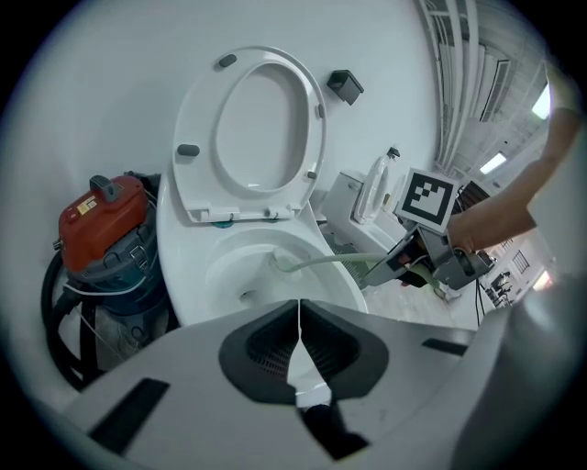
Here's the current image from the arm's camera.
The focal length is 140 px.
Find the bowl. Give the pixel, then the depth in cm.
column 197, row 249, 23 cm
